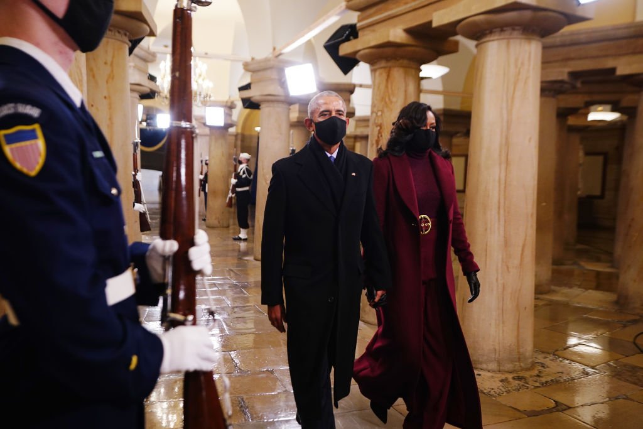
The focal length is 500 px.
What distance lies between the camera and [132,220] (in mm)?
4883

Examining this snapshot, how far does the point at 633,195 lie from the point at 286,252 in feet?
17.7

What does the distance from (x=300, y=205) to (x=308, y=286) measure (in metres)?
0.42

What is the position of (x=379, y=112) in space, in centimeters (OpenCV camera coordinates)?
(61, -108, 534)

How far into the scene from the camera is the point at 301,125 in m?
11.1

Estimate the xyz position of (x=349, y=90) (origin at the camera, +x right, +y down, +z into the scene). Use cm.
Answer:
(52, -231, 935)

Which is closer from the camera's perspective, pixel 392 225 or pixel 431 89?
pixel 392 225

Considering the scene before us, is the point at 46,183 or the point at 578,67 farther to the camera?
the point at 578,67

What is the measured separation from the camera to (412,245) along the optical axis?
9.99ft

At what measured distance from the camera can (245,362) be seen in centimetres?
423

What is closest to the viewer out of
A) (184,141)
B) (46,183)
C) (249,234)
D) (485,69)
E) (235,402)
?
(46,183)

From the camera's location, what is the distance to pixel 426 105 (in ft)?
10.3

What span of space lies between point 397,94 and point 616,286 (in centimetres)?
521

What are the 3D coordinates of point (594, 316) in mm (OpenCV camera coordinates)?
(3356, 1259, 6199)

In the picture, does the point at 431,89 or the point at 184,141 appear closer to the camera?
the point at 184,141

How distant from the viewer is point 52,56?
1098 millimetres

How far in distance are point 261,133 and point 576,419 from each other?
22.2 ft

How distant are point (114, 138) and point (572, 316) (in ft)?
18.4

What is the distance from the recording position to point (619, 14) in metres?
7.01

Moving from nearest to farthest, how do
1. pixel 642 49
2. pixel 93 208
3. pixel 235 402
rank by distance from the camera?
pixel 93 208
pixel 235 402
pixel 642 49

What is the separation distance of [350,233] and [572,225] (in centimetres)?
1063

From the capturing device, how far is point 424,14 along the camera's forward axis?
4672mm

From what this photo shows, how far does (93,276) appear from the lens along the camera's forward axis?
106 centimetres
